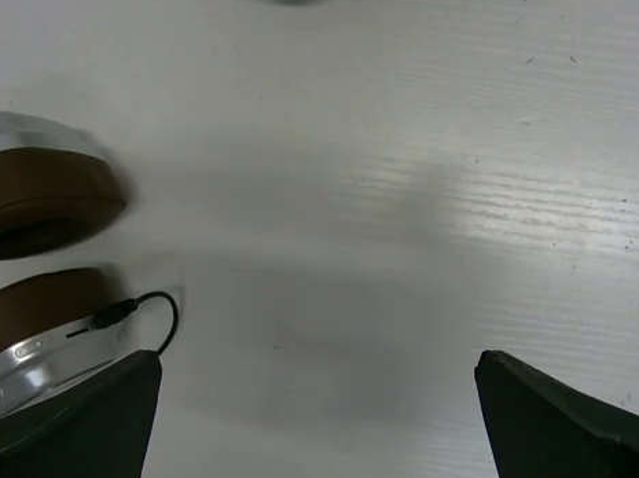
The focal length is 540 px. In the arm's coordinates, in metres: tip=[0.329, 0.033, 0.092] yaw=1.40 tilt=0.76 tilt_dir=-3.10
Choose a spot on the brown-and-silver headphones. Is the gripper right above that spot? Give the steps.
Brown-and-silver headphones: at (10, 186)
Spot straight below the gripper: (365, 302)
Gap right in the picture ≈ -0.133 m
Gap up in the picture ≈ 0.053 m
Picture right, in the arm's axes = (cos(yaw), sin(yaw)) = (cos(1.40), sin(1.40)) = (0.170, 0.985)
Picture up, in the arm's axes = (-sin(yaw), cos(yaw)) = (-0.985, 0.170)
Move = gap right × picture right + gap up × picture up = -0.133 × (0.170, 0.985) + 0.053 × (-0.985, 0.170) = (-0.075, -0.122) m
New position = tip + move = (0.329, 0.033) + (-0.075, -0.122) = (0.254, -0.089) m
Distance to move = √((-0.075)² + (-0.122)²) = 0.143 m
Lined up (within 0.02 m)? 0.143 ≥ 0.02, so no
